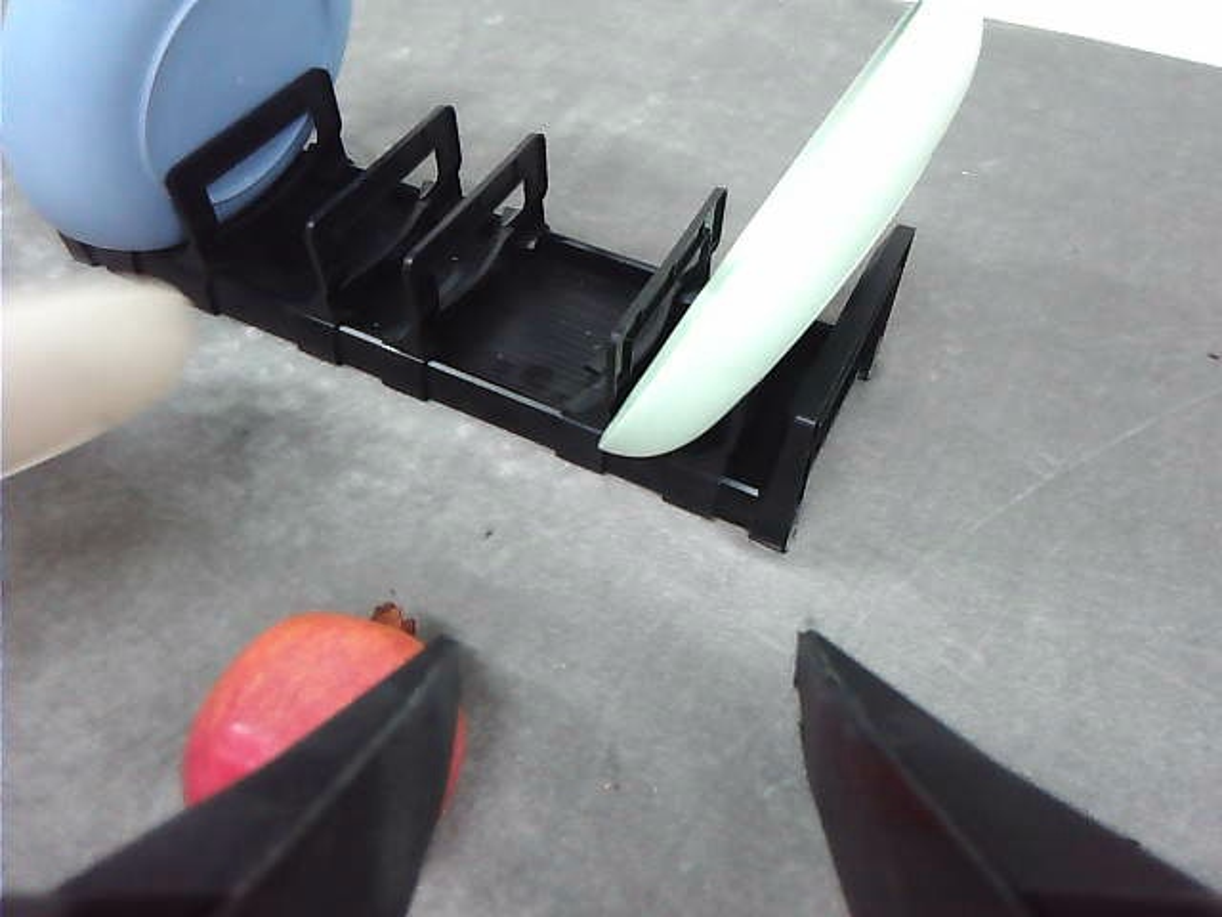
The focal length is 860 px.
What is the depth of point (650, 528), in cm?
35.2
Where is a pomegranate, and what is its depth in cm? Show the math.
Pixel: (312, 663)
Edge pixels: (184, 755), (393, 605)
Span in pixels = sqrt((393 - 184)^2 + (755 - 605)^2) = 257 px
Physical span: about 7.5 cm
Depth = focal length * physical span / span in pixels = 860 * 7.5 / 257 = 25.1 cm
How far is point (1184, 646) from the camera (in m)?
0.321
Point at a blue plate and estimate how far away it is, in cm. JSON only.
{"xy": [117, 86], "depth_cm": 31.4}
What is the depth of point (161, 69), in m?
0.323
